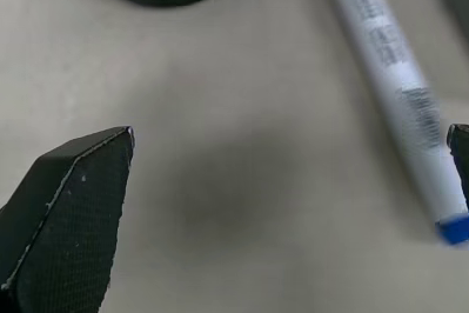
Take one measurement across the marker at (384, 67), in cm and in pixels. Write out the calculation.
Physical span ≈ 1.6 cm
Opposite edges: (366, 76), (413, 54)
Span in the image = √((413 - 366)² + (76 - 54)²) = 52 px
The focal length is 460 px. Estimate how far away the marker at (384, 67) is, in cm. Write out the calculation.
Depth = focal length × physical span / span in the image = 460 × 1.6 / 52 = 14.2 cm
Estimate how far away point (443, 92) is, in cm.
15.4
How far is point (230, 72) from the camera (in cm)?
16.2
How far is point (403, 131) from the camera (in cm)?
13.7
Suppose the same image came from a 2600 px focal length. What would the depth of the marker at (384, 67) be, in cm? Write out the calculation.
Depth = focal length × physical span / span in the image = 2600 × 1.6 / 52 = 80.0 cm
